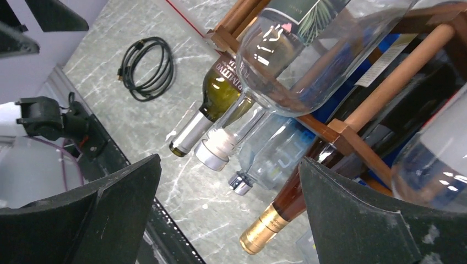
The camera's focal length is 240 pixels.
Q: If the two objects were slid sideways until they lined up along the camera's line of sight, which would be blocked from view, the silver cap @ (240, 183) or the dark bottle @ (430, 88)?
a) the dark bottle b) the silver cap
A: b
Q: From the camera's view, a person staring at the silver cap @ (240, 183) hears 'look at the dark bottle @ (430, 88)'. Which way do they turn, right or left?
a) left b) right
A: b
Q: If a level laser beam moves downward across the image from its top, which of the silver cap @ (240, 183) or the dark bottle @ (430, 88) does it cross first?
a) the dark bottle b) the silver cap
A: a
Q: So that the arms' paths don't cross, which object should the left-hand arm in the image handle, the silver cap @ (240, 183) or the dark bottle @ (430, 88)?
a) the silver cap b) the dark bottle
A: a
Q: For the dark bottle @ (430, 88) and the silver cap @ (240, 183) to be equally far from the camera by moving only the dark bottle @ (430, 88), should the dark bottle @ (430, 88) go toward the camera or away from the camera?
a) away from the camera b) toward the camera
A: a
